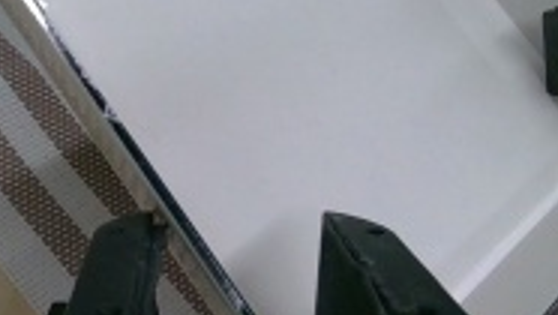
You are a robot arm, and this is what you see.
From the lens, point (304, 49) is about 16.2 centimeters away.
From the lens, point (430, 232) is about 15.5 centimeters away.
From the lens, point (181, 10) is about 14.0 centimeters away.
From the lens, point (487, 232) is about 16.9 centimeters away.
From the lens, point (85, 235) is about 18.1 centimeters away.
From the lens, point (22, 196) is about 17.9 centimeters away.
